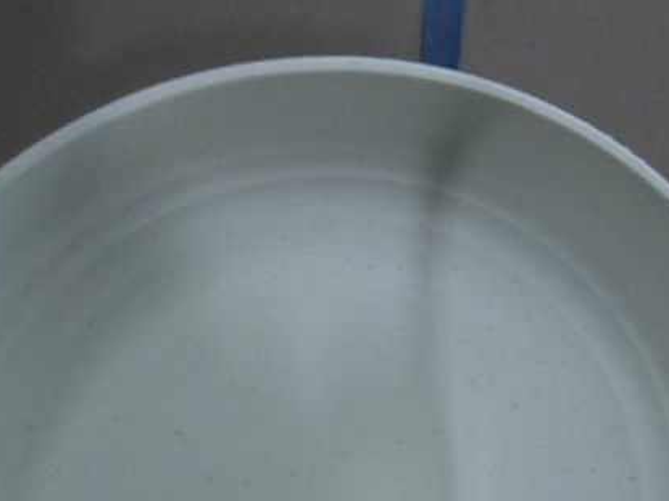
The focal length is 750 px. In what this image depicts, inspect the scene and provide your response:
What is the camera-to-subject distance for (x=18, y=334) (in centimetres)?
14.9

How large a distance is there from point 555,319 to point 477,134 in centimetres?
4.7

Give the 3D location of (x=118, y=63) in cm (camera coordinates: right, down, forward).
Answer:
(-4.6, -4.0, 16.4)

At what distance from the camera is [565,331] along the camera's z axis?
0.167 meters

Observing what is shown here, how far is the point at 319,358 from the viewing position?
162mm

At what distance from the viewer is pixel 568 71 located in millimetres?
176

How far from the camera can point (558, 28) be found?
6.93 inches

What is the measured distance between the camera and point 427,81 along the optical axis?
0.143 m

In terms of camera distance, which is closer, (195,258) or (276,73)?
(276,73)

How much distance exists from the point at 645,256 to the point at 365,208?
60 mm

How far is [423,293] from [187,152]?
0.193 feet

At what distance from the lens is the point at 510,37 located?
175 mm

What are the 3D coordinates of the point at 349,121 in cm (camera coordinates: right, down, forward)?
(0.3, -2.5, 15.0)

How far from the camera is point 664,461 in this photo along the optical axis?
16.4 centimetres

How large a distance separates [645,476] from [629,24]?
10.4 centimetres

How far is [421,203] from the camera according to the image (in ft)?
0.534

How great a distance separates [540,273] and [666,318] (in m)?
0.028

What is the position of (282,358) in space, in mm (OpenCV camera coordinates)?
(-11, 23, 162)

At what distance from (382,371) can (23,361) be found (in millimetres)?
75

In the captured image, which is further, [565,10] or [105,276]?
[565,10]

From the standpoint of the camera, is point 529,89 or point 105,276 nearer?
point 105,276
